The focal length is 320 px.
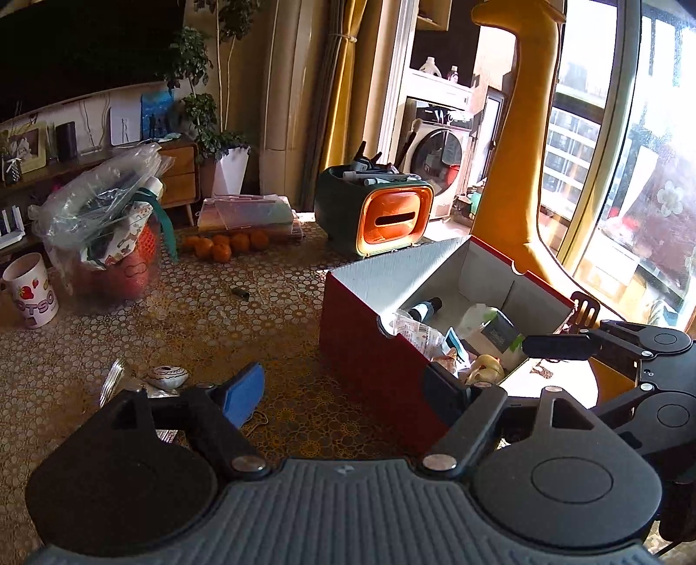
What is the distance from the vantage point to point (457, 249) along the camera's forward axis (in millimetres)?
494

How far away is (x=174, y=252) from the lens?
405mm

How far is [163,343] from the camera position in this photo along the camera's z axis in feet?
1.24

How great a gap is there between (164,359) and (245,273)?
21.6cm

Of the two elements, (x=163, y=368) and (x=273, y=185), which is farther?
(x=273, y=185)

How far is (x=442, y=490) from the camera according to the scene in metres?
0.05

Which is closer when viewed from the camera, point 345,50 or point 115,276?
point 115,276

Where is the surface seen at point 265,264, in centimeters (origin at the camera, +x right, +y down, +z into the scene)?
(-13.6, -4.3, 55.6)

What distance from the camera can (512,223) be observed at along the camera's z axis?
738mm

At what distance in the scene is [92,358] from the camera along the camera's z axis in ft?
1.08

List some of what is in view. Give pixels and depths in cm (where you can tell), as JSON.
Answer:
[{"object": "strawberry-printed mug", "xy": [31, 289]}, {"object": "tiny dark cylinder", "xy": [240, 292], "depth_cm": 47.7}, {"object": "clear container", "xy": [113, 244]}, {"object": "orange-fronted organiser", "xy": [394, 217], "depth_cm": 58.1}, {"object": "red box", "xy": [374, 357], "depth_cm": 32.1}, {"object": "patterned table", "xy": [209, 322], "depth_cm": 42.1}]

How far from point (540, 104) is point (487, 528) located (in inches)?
34.08

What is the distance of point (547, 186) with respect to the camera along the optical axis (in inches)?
87.55

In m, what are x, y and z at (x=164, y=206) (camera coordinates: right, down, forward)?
(-0.946, -0.441, 1.496)

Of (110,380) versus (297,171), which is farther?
(297,171)

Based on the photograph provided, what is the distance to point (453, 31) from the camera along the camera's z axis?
5.692ft

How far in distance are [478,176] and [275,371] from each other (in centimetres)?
256.3

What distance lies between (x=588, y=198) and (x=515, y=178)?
473 mm
